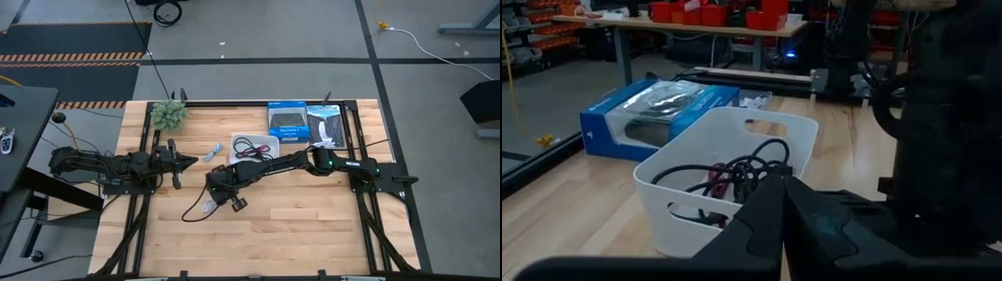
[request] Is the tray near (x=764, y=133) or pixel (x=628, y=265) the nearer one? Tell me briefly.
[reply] Checking the tray near (x=764, y=133) against pixel (x=628, y=265), the one with less depth is pixel (x=628, y=265).
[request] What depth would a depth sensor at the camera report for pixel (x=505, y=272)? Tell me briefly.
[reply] Pixel (x=505, y=272) has a depth from the camera of 295 mm.
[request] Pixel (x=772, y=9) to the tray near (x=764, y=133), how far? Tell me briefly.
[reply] As the crow flies, pixel (x=772, y=9) to the tray near (x=764, y=133) is 1969 mm.
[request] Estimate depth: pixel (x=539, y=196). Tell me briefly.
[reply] In camera coordinates, pixel (x=539, y=196) has a depth of 397 mm.
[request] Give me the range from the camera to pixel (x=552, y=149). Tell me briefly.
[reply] The estimated depth of pixel (x=552, y=149) from the camera is 467 mm.
